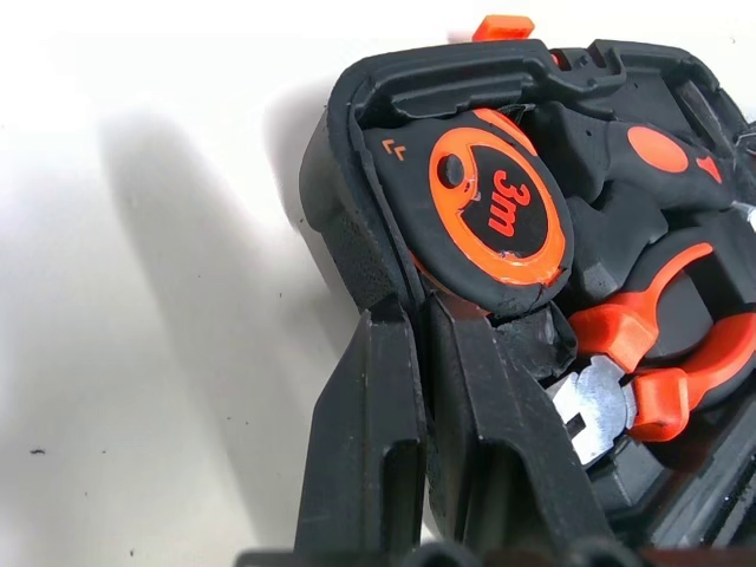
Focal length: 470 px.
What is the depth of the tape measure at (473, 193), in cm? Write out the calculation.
Actual size ≈ 5.3 cm
Endpoints: (441, 119), (524, 312)
Apparent size = sqrt((524 - 441)^2 + (312 - 119)^2) = 210 px
Depth = focal length * actual size / apparent size = 470 * 5.3 / 210 = 11.9 cm
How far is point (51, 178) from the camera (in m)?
0.108
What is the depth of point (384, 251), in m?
0.100
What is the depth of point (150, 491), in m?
0.099
